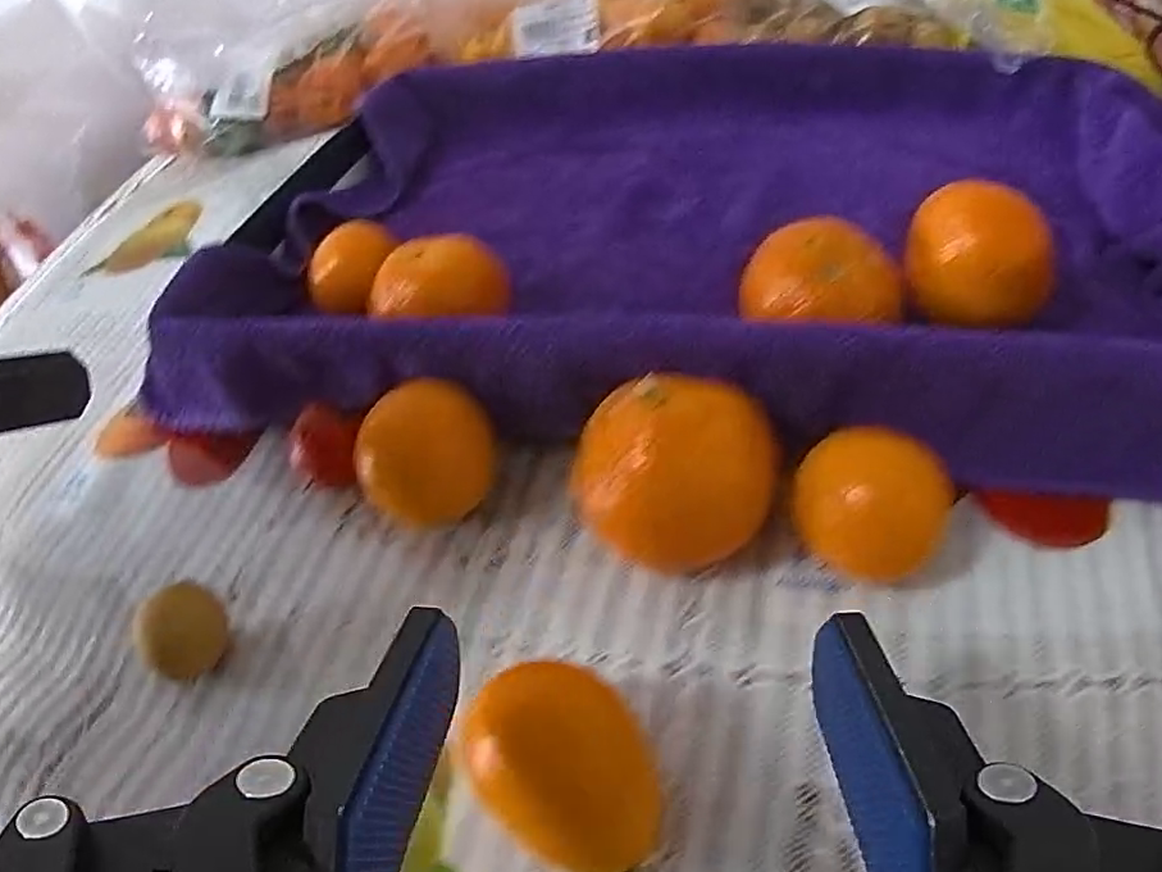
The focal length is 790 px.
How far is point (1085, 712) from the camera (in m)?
0.13
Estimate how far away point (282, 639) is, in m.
0.17
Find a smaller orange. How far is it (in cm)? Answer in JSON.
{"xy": [432, 273], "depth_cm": 21.6}
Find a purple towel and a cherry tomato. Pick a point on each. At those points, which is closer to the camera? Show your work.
Purple towel: at (624, 181), depth ~ 29.7 cm
Cherry tomato: at (326, 436), depth ~ 19.6 cm
Depths: 19.6 < 29.7
Answer: cherry tomato
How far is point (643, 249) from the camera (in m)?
0.26
